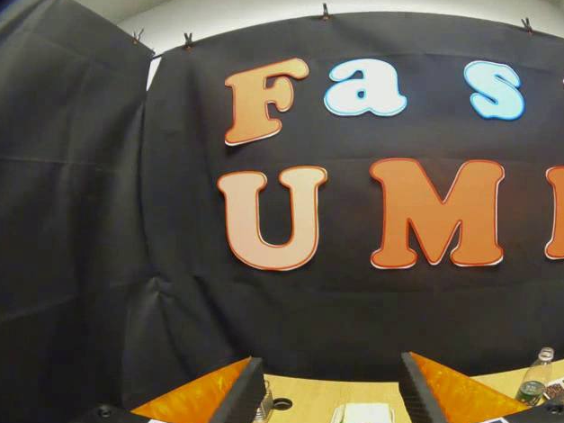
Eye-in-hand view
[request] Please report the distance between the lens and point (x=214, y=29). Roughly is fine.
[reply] It's 93 centimeters away.
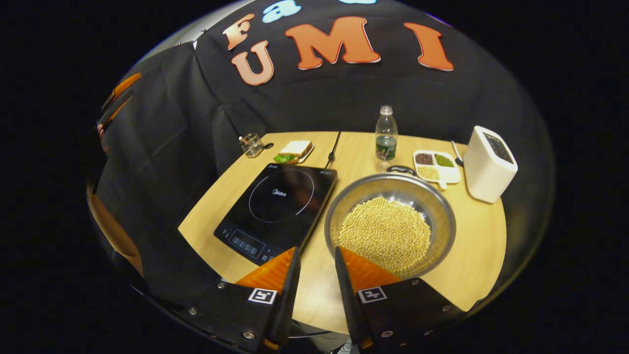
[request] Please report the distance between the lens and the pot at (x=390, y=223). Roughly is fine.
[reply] It's 30 centimeters away.
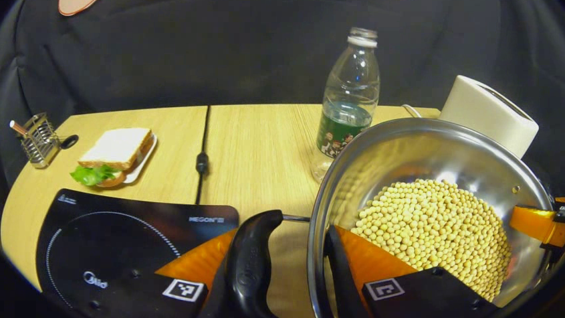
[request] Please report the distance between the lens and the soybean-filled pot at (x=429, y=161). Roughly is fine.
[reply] It's 20 centimeters away.
